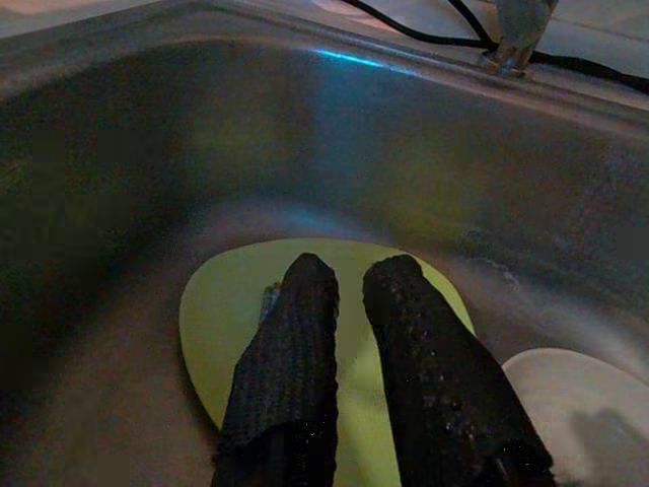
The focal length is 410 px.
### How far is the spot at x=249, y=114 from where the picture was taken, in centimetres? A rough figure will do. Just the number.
31

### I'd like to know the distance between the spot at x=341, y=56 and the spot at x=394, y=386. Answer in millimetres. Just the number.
287

